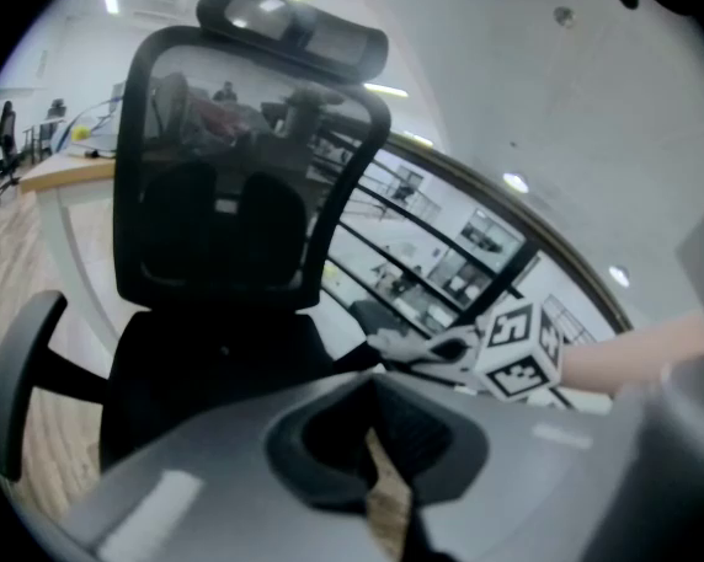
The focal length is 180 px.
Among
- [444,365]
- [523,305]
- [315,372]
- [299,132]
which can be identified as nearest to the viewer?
[523,305]

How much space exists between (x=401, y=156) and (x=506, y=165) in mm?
4774

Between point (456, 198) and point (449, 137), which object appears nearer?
point (449, 137)

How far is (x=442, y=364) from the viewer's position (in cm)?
22.0

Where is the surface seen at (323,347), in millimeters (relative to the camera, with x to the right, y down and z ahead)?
(-77, 173, 465)

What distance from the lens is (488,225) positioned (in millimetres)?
4117

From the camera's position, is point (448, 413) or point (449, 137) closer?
point (448, 413)

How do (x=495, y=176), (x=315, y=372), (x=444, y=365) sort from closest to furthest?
(x=444, y=365) < (x=315, y=372) < (x=495, y=176)

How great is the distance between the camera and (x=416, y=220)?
612 mm

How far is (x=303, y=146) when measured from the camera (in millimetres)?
301

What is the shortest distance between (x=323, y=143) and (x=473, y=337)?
16.74 inches

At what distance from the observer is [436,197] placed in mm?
4756

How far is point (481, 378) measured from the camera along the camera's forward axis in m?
0.14

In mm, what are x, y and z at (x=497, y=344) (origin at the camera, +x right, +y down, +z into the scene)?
(143, 64, 145)

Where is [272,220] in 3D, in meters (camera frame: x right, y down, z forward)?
(-0.156, -0.118, 0.341)

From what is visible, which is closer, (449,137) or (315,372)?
(315,372)

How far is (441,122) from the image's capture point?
2428 mm

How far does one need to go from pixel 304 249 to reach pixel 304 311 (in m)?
0.22

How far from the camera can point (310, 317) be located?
0.53 m

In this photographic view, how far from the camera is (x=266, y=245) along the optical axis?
1.173 ft

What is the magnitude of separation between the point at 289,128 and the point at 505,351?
45.0 centimetres

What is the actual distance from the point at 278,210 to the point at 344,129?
0.688 ft

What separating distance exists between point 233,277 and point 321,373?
289 mm
